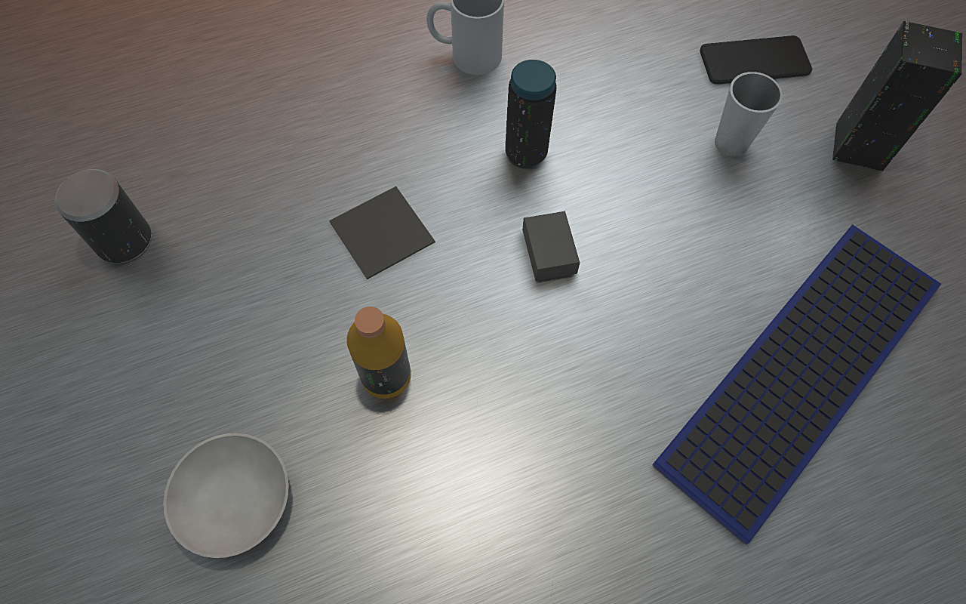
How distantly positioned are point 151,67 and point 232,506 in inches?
26.59

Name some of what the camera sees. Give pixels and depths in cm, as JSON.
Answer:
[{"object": "mug", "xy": [472, 33], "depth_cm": 105.6}, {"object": "box", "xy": [898, 94], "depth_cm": 93.7}]

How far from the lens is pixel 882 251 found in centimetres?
98.3

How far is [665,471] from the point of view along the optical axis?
2.826ft

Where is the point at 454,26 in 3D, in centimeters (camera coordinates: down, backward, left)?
(-38.7, -106.7, 4.0)

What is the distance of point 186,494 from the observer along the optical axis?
2.769ft

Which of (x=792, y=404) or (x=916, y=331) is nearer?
(x=792, y=404)

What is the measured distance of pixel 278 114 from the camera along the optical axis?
1.09 meters

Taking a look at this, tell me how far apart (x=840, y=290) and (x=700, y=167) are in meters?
0.25

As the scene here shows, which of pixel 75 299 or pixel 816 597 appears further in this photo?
pixel 75 299

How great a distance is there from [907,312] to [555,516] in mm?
510

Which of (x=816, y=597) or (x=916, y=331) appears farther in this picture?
(x=916, y=331)

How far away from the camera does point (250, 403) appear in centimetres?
90.5

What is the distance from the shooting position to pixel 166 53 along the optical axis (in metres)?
1.14

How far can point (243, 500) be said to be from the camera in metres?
0.85

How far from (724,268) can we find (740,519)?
324mm

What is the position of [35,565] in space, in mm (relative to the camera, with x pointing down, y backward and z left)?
(285, -824, 484)

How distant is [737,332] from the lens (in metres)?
0.95
